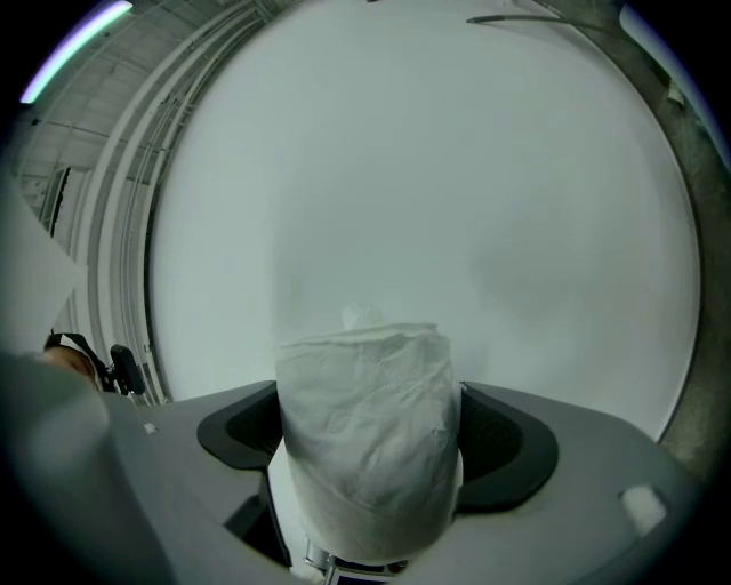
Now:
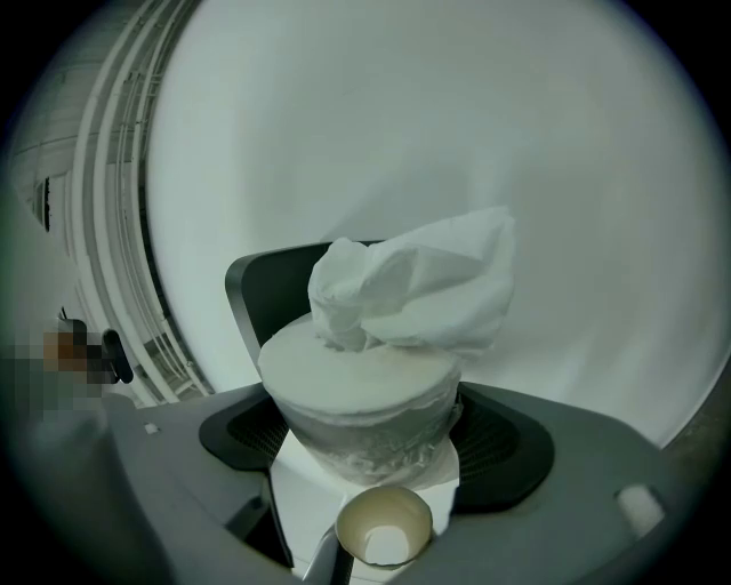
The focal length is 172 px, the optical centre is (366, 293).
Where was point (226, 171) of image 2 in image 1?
[273, 290]
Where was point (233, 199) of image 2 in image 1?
[278, 312]
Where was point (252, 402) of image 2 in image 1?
on the gripper
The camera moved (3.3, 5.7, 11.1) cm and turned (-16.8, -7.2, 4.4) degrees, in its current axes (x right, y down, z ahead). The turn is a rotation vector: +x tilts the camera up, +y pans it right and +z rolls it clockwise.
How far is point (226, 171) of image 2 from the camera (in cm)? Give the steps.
Match in image 1: (273, 290)
Lens distortion: too large to triangulate
Depth by eye ≈ 12.1 cm
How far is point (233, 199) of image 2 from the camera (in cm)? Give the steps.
Match in image 1: (278, 312)
Lens distortion: too large to triangulate
Depth by eye ≈ 12.9 cm
